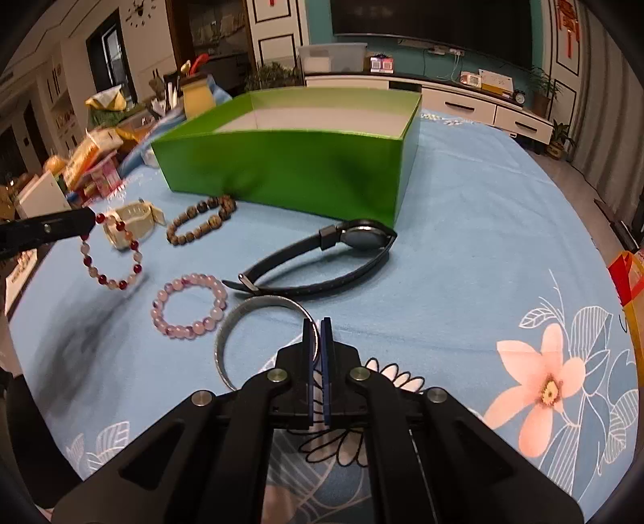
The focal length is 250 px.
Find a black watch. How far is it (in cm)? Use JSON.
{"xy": [365, 235], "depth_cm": 15.2}
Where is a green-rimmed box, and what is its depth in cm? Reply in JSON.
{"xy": [332, 151], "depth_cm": 15.3}
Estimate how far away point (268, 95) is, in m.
0.33
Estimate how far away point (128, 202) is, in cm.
28.1
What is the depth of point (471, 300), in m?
0.14
